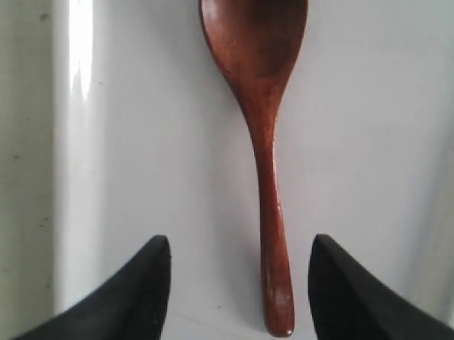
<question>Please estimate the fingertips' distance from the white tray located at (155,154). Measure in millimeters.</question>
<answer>74 millimeters</answer>
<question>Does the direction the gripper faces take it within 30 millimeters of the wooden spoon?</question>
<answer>no</answer>
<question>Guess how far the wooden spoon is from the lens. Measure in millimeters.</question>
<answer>145 millimeters</answer>
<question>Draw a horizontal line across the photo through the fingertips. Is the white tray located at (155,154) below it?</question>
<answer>no</answer>
